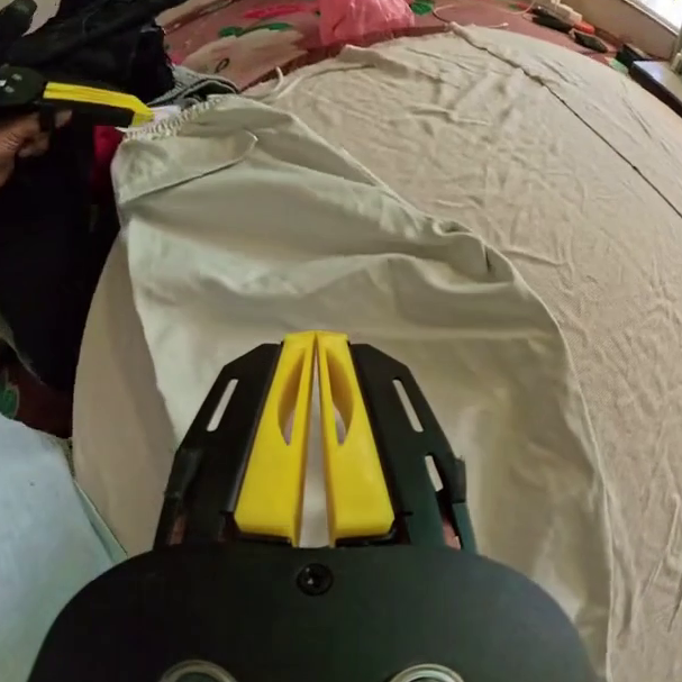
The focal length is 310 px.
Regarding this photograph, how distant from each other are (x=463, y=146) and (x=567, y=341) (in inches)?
9.03

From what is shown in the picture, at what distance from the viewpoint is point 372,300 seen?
0.741 feet

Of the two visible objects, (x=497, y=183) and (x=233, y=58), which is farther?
(x=233, y=58)

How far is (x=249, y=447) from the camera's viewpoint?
0.238 feet

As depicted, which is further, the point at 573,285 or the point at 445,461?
the point at 573,285

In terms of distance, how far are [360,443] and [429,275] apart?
0.552 feet

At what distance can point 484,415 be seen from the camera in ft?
0.68

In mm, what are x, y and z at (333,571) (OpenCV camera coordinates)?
(-1, 40, 46)

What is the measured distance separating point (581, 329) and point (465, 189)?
16.8 centimetres

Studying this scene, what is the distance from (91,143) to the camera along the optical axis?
0.824 ft

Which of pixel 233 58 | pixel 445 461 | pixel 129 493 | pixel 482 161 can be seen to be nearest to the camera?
pixel 445 461

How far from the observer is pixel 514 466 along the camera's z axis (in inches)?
7.60

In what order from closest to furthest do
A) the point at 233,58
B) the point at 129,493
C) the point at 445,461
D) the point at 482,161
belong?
1. the point at 445,461
2. the point at 129,493
3. the point at 482,161
4. the point at 233,58

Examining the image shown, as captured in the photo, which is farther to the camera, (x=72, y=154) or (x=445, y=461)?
(x=72, y=154)

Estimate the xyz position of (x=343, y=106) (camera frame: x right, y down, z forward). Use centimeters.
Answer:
(0.9, -29.5, 33.4)

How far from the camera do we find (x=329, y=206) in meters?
0.25

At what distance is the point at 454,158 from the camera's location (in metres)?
0.29

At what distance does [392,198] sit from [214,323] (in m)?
0.18

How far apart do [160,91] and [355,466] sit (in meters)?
0.53

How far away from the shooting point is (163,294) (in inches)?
8.88

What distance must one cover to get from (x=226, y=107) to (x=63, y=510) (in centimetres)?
43.7

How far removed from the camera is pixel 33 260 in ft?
0.80

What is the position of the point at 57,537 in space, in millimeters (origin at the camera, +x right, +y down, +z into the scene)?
(-222, 160, 155)
